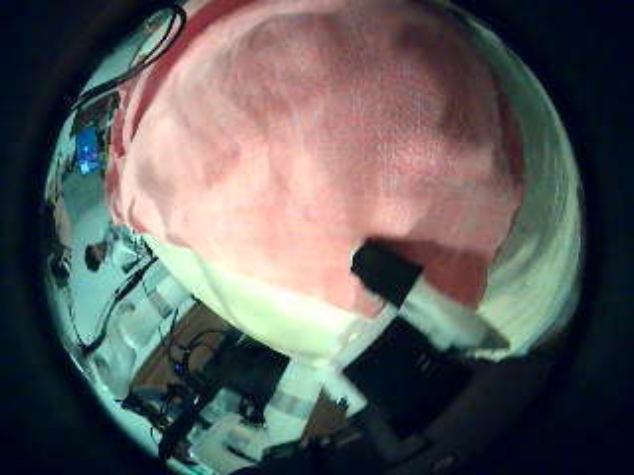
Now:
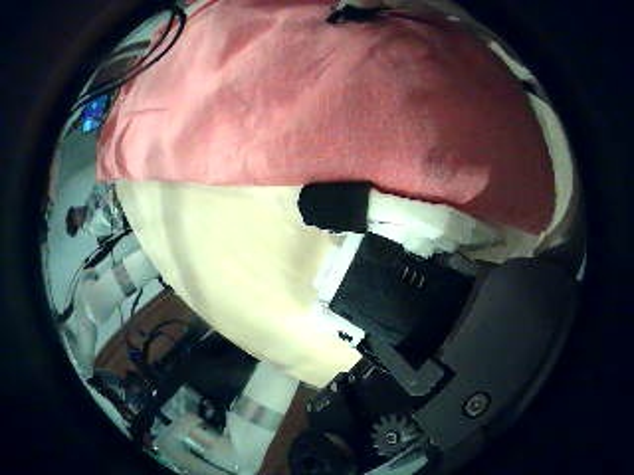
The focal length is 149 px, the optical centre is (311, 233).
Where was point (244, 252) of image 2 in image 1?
[261, 284]
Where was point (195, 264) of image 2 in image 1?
[224, 289]
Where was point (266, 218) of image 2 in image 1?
[271, 265]
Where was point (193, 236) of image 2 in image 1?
[219, 271]
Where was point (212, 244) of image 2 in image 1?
[236, 278]
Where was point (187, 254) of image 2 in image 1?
[216, 282]
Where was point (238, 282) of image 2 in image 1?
[261, 302]
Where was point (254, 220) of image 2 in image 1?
[263, 266]
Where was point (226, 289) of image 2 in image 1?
[254, 307]
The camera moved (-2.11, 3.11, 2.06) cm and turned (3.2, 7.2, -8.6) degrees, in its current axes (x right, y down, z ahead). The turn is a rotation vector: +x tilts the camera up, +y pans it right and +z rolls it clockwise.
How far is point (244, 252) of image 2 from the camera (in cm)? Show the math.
Same point in image 1: (261, 284)
Lens distortion: small
Corrected for the turn = (261, 284) rotated by (-3.2, -7.2, 8.6) degrees = (229, 286)
Disparity in y = 286 - 252 = 34 px
Pixels from centre = 286 - 233 = 53 px
Depth = (focal length * move down - pixels from centre * move ahead) / disparity = (149 * 3.11 - 53 * 2.06) / 34 = (463.39 - 109.18) / 34 = 354.21 / 34 = 10.4 cm
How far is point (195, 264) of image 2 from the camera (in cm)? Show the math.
Same point in image 1: (224, 289)
Lens distortion: too large to triangulate
Depth by eye ≈ 13.2 cm
